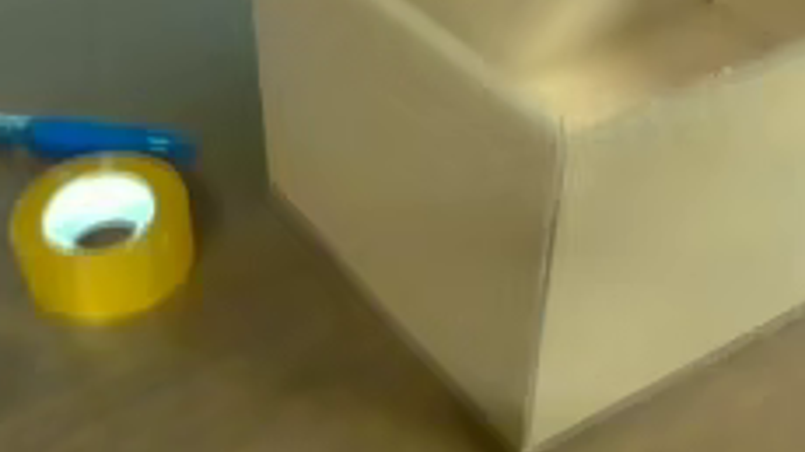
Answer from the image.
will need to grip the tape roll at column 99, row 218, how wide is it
roughly 0.052 meters
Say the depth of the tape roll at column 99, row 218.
roughly 0.341 meters
